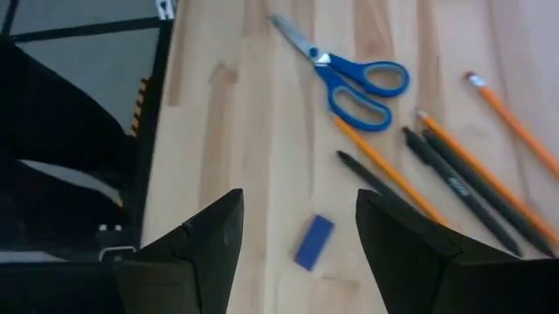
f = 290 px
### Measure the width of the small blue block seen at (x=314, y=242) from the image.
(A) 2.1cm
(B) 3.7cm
A

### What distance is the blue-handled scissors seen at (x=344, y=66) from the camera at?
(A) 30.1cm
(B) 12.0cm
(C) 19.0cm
A

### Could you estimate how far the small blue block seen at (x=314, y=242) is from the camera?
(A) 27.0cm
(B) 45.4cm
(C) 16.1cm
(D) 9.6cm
A

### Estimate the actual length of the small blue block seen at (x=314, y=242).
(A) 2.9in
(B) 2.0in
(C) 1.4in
B

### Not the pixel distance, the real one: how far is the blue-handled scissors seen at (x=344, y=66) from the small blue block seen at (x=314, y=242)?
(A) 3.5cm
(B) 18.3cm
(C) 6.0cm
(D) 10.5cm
B

